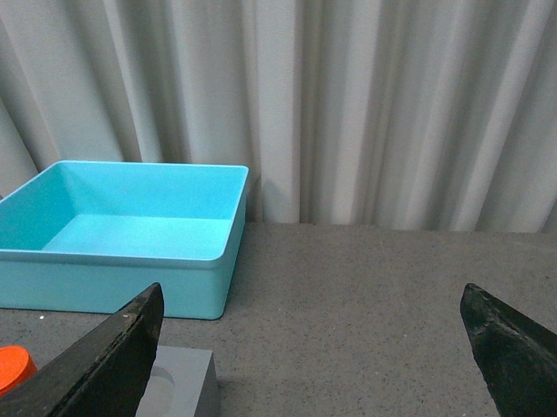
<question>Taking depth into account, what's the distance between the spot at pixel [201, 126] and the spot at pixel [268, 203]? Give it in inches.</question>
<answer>Around 6.6 in.</answer>
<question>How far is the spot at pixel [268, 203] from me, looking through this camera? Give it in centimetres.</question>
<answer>About 62.1 cm from the camera.</answer>
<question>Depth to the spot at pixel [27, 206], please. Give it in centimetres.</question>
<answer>The spot at pixel [27, 206] sits about 51.7 cm away.</answer>
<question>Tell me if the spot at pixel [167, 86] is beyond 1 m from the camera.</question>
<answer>Nope.</answer>
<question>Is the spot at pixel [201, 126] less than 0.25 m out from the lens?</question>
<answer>Nope.</answer>
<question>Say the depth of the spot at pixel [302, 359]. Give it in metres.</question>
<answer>That's 0.385 m.</answer>
